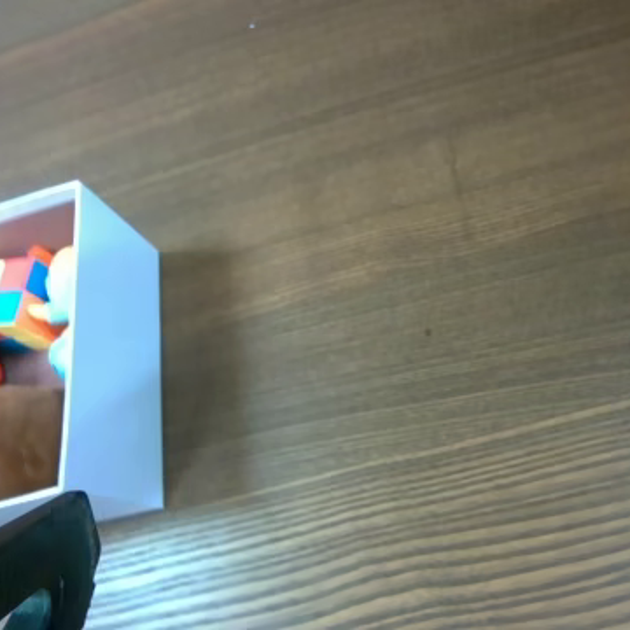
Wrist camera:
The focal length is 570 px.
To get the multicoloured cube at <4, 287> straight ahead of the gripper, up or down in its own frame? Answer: down
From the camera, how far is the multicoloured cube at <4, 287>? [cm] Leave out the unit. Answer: 38.2
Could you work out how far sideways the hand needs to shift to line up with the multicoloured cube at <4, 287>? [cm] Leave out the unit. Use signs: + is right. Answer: -25.7
